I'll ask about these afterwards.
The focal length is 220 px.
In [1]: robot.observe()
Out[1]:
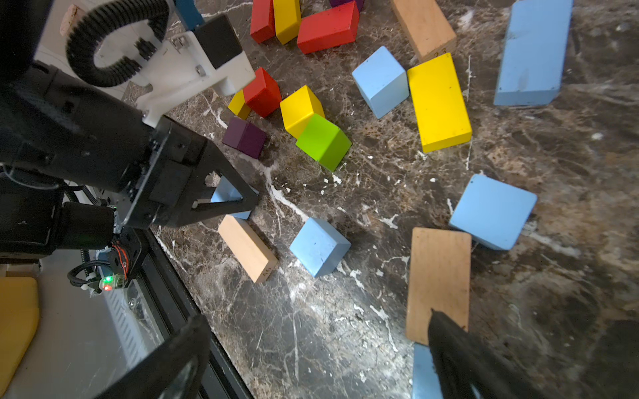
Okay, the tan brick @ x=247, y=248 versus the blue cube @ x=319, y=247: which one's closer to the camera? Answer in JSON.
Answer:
{"value": "blue cube"}
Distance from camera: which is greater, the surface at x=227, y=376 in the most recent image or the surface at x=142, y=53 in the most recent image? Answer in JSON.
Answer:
{"value": "surface at x=227, y=376 in the most recent image"}
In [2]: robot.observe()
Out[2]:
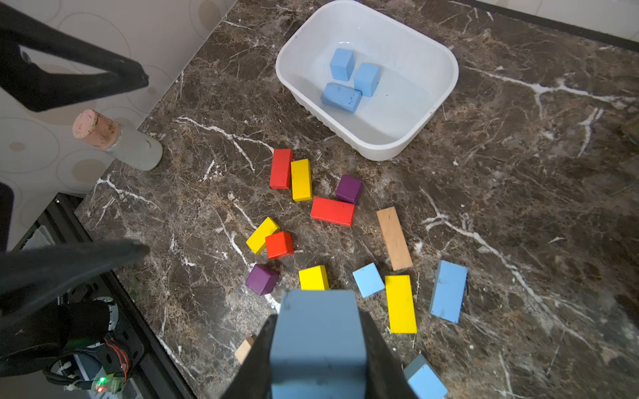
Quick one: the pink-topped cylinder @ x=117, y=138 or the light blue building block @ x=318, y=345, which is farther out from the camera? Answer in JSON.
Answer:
{"value": "pink-topped cylinder"}
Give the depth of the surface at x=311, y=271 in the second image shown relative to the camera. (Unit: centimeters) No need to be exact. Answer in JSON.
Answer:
{"value_cm": 29}
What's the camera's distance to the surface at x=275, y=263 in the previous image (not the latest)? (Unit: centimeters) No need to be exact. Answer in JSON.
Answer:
{"value_cm": 21}
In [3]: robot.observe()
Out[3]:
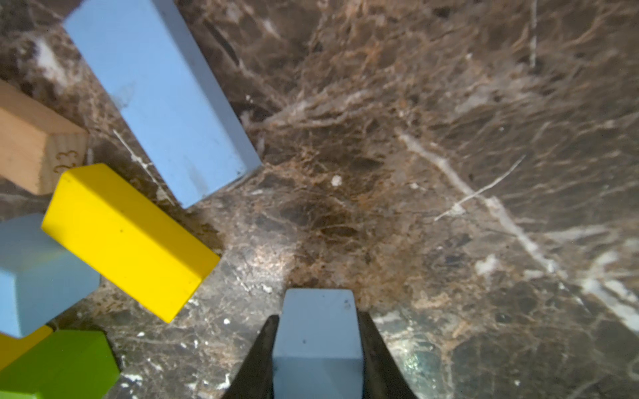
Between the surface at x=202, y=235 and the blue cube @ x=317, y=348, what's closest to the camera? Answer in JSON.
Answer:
{"value": "blue cube @ x=317, y=348"}
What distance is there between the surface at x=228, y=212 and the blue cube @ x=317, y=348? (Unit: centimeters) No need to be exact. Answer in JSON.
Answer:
{"value_cm": 6}
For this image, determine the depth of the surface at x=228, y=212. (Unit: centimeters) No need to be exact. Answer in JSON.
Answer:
{"value_cm": 9}
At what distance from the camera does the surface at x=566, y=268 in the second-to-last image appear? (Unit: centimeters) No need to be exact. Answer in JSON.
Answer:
{"value_cm": 25}
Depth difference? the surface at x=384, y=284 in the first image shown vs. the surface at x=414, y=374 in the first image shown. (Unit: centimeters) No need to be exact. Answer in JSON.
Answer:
{"value_cm": 4}
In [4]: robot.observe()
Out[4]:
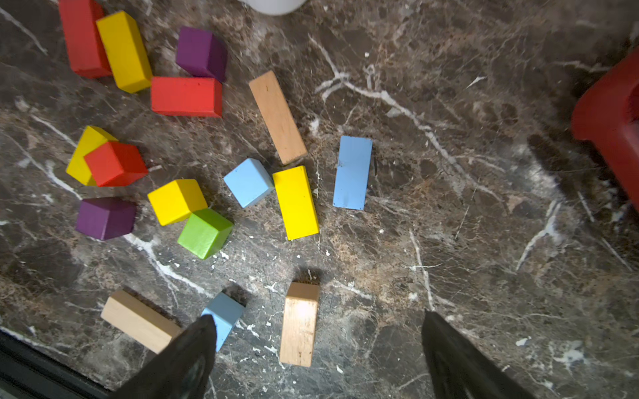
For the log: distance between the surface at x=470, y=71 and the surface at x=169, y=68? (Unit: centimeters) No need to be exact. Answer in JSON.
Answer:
{"value_cm": 28}
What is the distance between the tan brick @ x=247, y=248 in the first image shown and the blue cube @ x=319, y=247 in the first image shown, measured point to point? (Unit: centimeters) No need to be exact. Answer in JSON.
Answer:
{"value_cm": 9}
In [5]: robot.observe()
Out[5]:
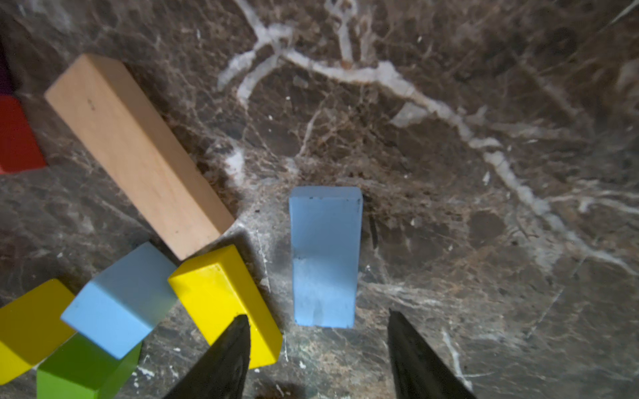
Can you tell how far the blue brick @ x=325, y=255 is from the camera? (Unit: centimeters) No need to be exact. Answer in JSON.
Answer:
{"value_cm": 9}
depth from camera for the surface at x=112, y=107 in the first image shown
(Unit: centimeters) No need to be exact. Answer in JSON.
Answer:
{"value_cm": 13}
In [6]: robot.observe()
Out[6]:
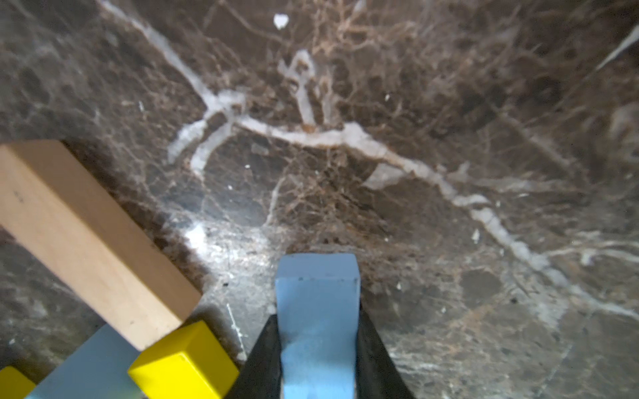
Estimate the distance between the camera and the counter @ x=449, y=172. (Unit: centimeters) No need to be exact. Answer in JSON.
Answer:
{"value_cm": 8}
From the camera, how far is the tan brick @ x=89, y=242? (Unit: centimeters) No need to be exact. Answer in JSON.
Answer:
{"value_cm": 7}
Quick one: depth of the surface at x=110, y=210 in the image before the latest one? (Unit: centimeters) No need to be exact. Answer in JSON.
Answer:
{"value_cm": 11}
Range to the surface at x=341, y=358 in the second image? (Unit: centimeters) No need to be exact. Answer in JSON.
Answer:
{"value_cm": 7}
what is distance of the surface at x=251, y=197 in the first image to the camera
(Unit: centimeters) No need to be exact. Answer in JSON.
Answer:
{"value_cm": 22}
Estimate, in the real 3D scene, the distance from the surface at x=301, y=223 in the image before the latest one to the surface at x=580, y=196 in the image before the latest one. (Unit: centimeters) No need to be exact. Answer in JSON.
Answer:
{"value_cm": 12}
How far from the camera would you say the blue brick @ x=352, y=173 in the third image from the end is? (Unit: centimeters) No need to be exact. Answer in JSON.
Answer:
{"value_cm": 20}
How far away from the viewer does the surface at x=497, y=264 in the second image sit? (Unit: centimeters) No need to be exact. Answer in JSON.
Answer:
{"value_cm": 27}
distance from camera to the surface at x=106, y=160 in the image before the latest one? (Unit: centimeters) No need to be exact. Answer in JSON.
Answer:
{"value_cm": 9}
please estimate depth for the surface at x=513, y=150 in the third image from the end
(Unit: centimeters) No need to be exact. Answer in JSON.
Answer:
{"value_cm": 21}
